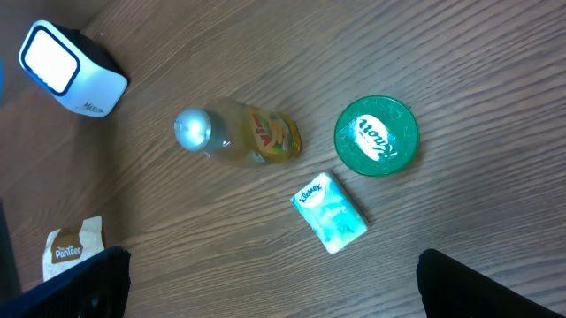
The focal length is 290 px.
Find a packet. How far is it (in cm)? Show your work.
Position in the image: (325, 206)
Edges: (309, 184), (350, 241)
Size in pixels = sqrt((350 - 309)^2 + (241 - 184)^2) = 70 px
Actual size: about 7.2 cm
Distance from the camera = focal length * actual size / size in pixels = 290 * 7.2 / 70 = 29.8 cm
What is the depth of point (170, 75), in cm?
41.9
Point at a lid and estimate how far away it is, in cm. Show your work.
Position in the image: (376, 129)
Edges: (334, 136), (418, 136)
Size in pixels = 418 - 334 = 84 px
Actual size: about 6.3 cm
Distance from the camera = focal length * actual size / size in pixels = 290 * 6.3 / 84 = 21.8 cm
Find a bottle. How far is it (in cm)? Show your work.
Position in the image: (246, 136)
Edges: (229, 164), (247, 105)
Size in pixels = sqrt((247 - 229)^2 + (164 - 105)^2) = 62 px
Actual size: about 5.2 cm
Distance from the camera = focal length * actual size / size in pixels = 290 * 5.2 / 62 = 24.3 cm
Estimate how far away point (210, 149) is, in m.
0.208
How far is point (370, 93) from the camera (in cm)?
30.5
